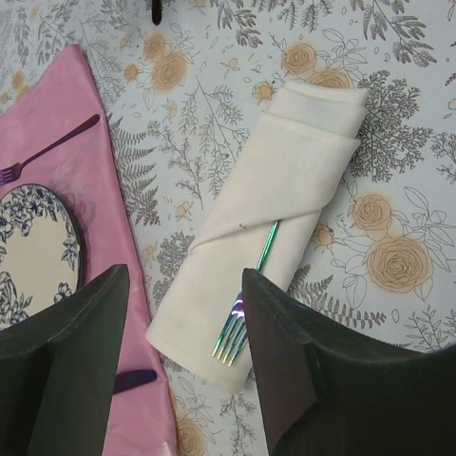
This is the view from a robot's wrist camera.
Relative to the hand, does the case at (289,170) fall on the left or right?
Options: right | left
-> right
The case at (289,170) — how far ahead of the fingertips along the approach axis?
Options: 13.1cm | 7.1cm
-> 13.1cm
How far sideways must you move the gripper to be aligned with the iridescent fork at (233,328)?
Options: right 3.8cm | left 3.8cm
-> right 3.8cm
How far forward must the end effector still travel before its fingertips draw even with the iridescent fork at (233,328)?
Options: 5.0cm | 2.6cm | 9.9cm
-> 5.0cm
